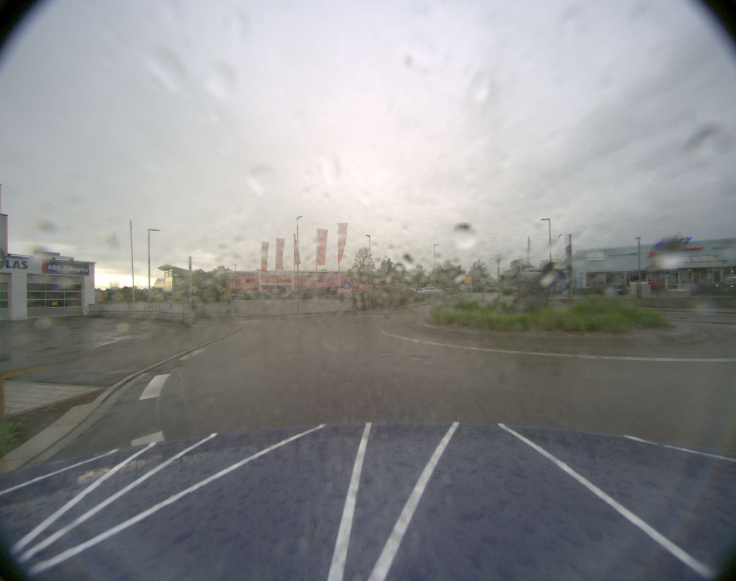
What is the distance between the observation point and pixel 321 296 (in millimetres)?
31515

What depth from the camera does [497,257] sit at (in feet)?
32.1

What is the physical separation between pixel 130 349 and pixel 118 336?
4749 mm

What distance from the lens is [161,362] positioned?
704 cm

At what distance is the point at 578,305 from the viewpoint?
989cm

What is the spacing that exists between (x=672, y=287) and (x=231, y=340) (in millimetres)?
43442

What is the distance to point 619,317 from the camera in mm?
7808

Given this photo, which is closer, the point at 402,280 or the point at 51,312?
the point at 51,312

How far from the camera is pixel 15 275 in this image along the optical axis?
1888 cm

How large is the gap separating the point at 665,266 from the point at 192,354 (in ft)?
145

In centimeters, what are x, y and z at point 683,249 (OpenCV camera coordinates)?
(3775, -532, 3112)

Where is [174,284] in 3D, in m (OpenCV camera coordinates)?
(-45.34, -1.97, 60.13)

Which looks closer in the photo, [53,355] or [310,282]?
[53,355]

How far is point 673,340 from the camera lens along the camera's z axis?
6884 millimetres

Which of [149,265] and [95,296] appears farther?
[95,296]

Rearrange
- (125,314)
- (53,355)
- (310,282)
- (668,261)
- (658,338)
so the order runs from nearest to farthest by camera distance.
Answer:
(658,338) → (53,355) → (125,314) → (668,261) → (310,282)

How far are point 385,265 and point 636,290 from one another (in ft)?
149

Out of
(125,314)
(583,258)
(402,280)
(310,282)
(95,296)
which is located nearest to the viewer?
(125,314)

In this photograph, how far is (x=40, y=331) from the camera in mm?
14296

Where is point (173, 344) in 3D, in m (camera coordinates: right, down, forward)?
(-7.27, 1.91, 9.57)

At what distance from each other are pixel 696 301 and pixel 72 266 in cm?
4719

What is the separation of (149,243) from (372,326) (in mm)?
20380

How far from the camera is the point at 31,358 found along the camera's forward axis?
7549mm
